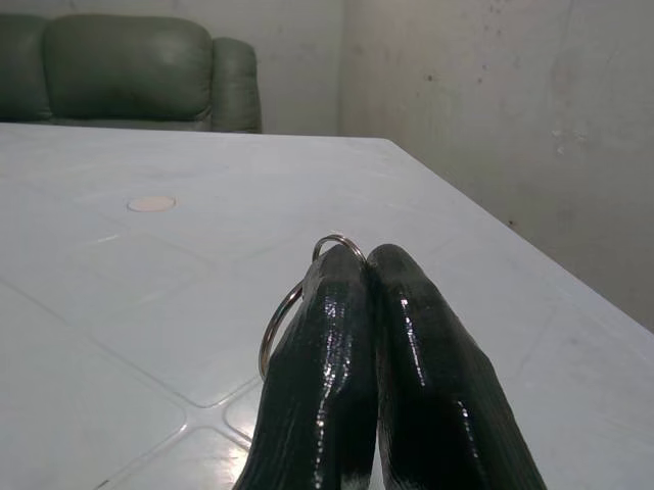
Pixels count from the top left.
Question: From the camera, how far is the spot at 576,215, in inches?
Answer: 21.3in.

Question: Work out how far the spot at 194,441 is from the camera's viewpoint. [inches]
Answer: 7.7in.

Question: how far apart the spot at 41,211 and the spot at 204,409
[inches]
Answer: 13.0in.

Question: Could you estimate how far the spot at 421,325 is from the camera, in inches?
Answer: 2.7in.

